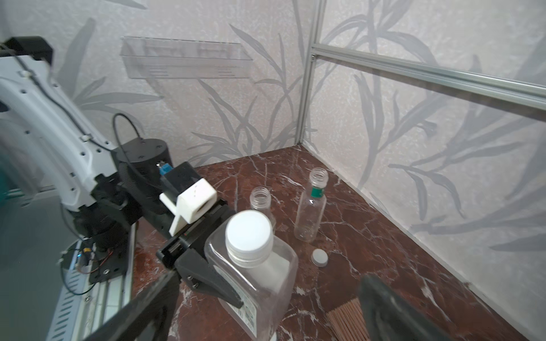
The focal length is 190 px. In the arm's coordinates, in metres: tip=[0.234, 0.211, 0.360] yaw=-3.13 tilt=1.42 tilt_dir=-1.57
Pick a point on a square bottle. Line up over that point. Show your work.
Square bottle: at (266, 283)
Spot straight below the gripper: below the picture
Gap right in the picture ≈ 0.002 m
Gap up in the picture ≈ 0.032 m
Picture right, in the arm's axes = (cos(yaw), sin(yaw)) = (cos(-3.13), sin(-3.13)) = (-1.000, -0.012)
Picture up, in the arm's axes = (-sin(yaw), cos(yaw)) = (0.012, -1.000)
Move = gap right × picture right + gap up × picture up = 0.002 × (-1.000, -0.012) + 0.032 × (0.012, -1.000) = (-0.002, -0.032) m
Goal = tip + move = (0.234, 0.211) + (-0.002, -0.032) = (0.232, 0.179) m
Length of the move = √((-0.002)² + (-0.032)²) = 0.032 m
Lined up before moving (within 0.02 m)? 0.032 ≥ 0.02, so no
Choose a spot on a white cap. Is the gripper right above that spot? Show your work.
White cap: at (249, 233)
Spot straight below the gripper: below the picture
Gap right in the picture ≈ -0.013 m
Gap up in the picture ≈ 0.052 m
Picture right, in the arm's axes = (cos(yaw), sin(yaw)) = (cos(-3.13), sin(-3.13)) = (-1.000, -0.012)
Picture up, in the arm's axes = (-sin(yaw), cos(yaw)) = (0.012, -1.000)
Move = gap right × picture right + gap up × picture up = -0.013 × (-1.000, -0.012) + 0.052 × (0.012, -1.000) = (0.014, -0.052) m
Goal = tip + move = (0.234, 0.211) + (0.014, -0.052) = (0.248, 0.159) m
Length of the move = √(0.014² + (-0.052)²) = 0.054 m
Lined up (within 0.02 m)? 0.054 ≥ 0.02, so no
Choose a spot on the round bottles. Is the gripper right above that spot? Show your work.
Round bottles: at (311, 212)
Spot straight below the gripper: below the picture
Gap right in the picture ≈ 0.120 m
Gap up in the picture ≈ 0.284 m
Picture right, in the arm's axes = (cos(yaw), sin(yaw)) = (cos(-3.13), sin(-3.13)) = (-1.000, -0.012)
Picture up, in the arm's axes = (-sin(yaw), cos(yaw)) = (0.012, -1.000)
Move = gap right × picture right + gap up × picture up = 0.120 × (-1.000, -0.012) + 0.284 × (0.012, -1.000) = (-0.117, -0.285) m
Goal = tip + move = (0.234, 0.211) + (-0.117, -0.285) = (0.117, -0.074) m
Length of the move = √((-0.117)² + (-0.285)²) = 0.308 m
Lined up (within 0.02 m)? 0.308 ≥ 0.02, so no
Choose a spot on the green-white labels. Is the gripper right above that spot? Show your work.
Green-white labels: at (317, 192)
Spot straight below the gripper: below the picture
Gap right in the picture ≈ 0.124 m
Gap up in the picture ≈ 0.289 m
Picture right, in the arm's axes = (cos(yaw), sin(yaw)) = (cos(-3.13), sin(-3.13)) = (-1.000, -0.012)
Picture up, in the arm's axes = (-sin(yaw), cos(yaw)) = (0.012, -1.000)
Move = gap right × picture right + gap up × picture up = 0.124 × (-1.000, -0.012) + 0.289 × (0.012, -1.000) = (-0.121, -0.290) m
Goal = tip + move = (0.234, 0.211) + (-0.121, -0.290) = (0.113, -0.079) m
Length of the move = √((-0.121)² + (-0.290)²) = 0.314 m
Lined up (within 0.02 m)? 0.314 ≥ 0.02, so no
